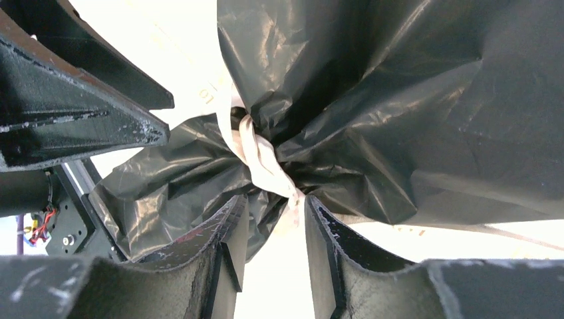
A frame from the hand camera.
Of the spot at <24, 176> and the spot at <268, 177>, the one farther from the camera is the spot at <24, 176>.
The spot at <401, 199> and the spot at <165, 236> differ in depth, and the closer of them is the spot at <401, 199>.
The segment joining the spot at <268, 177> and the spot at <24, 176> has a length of 13.8 in.
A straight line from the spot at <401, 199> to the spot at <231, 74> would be 4.7 in long.
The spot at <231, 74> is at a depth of 6.5 in.
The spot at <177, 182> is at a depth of 9.8 in.
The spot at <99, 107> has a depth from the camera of 6.2 in.
